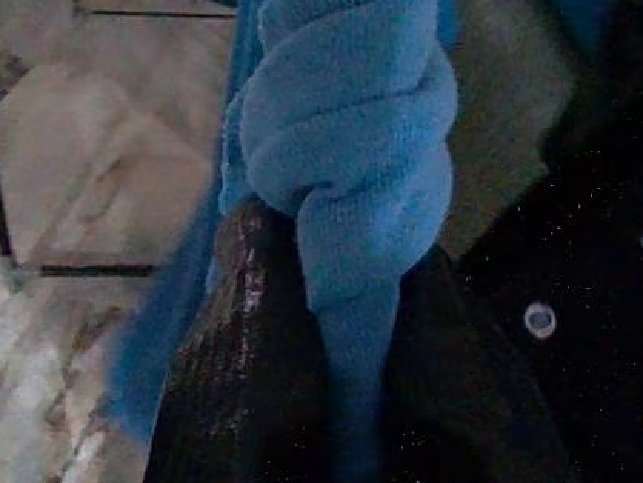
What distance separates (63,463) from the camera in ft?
2.446

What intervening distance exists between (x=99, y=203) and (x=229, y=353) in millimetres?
957

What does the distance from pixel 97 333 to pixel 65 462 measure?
0.554 feet

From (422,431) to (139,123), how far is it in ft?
3.497

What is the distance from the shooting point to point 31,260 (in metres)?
0.877

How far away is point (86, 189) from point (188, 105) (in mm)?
249

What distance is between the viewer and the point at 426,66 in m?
0.068

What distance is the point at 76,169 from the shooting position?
97.7 cm

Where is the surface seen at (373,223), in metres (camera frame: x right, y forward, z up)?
(0.005, 0.064, 0.002)

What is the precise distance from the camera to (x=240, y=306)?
62 millimetres

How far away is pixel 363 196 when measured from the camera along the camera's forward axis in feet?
0.211

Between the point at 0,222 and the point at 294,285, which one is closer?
the point at 294,285

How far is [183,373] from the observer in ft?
0.200

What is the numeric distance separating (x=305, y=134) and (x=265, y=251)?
13 mm

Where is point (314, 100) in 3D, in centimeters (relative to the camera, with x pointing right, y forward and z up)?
(-0.1, 6.7, 1.5)

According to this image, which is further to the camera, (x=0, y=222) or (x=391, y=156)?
(x=0, y=222)

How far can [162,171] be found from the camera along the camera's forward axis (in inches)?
39.39

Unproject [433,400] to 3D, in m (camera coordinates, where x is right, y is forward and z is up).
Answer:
(0.010, 0.059, -0.014)

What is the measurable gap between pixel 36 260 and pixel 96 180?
6.56 inches

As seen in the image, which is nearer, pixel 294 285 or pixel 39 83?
pixel 294 285

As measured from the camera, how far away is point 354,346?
64mm
